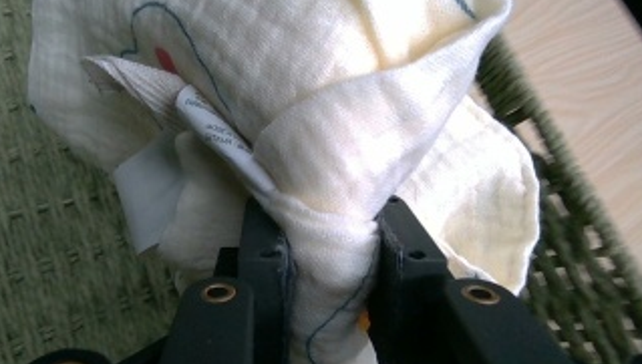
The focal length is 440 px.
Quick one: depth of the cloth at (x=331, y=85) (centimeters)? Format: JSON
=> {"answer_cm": 8.6}
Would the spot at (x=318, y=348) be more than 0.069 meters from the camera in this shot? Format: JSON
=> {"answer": true}
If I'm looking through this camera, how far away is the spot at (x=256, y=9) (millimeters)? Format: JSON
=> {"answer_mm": 88}
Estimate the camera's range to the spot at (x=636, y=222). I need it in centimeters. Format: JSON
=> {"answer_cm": 40.4}
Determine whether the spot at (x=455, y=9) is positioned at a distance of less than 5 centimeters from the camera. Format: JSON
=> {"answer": false}
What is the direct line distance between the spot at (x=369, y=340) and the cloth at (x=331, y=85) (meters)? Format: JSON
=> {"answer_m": 0.055}
